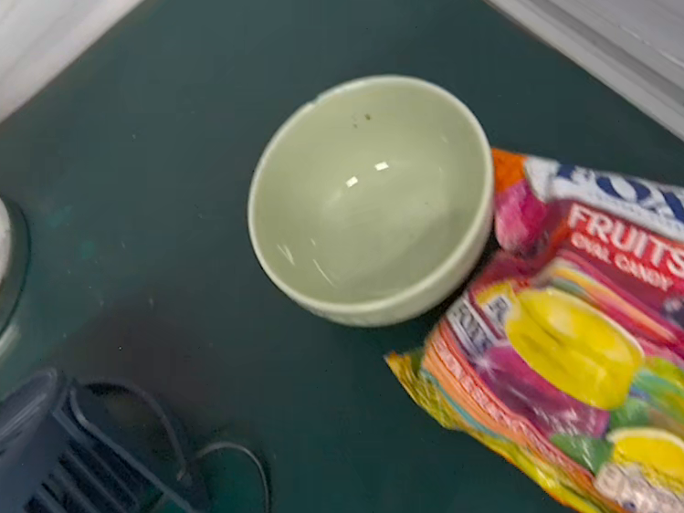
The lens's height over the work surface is 31.0 cm.
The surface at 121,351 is 0.0 cm above the work surface.
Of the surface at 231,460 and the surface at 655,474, the surface at 231,460 is lower.
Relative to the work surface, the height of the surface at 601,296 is 6.4 cm.
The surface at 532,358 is 6.1 cm above the work surface.
